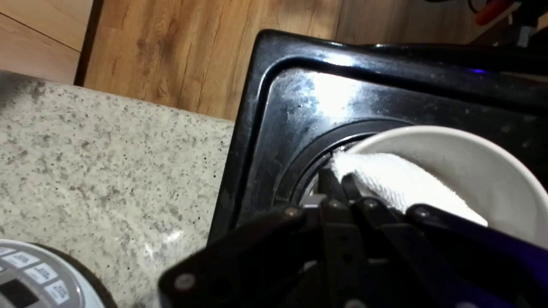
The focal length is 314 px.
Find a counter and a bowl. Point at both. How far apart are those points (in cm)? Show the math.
Counter: pixel (149, 171), depth ≈ 33.3 cm
Bowl: pixel (499, 184), depth ≈ 19.0 cm
Difference in the image plane ≈ 26.8 cm
Depth difference = 33.3 - 19.0 = 14.3 cm
Distance = √(difference in the image plane² + depth difference²) = √(26.8² + 14.3²) = 30.4 cm
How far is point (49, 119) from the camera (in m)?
0.348
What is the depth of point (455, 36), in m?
1.195
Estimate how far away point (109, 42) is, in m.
1.303
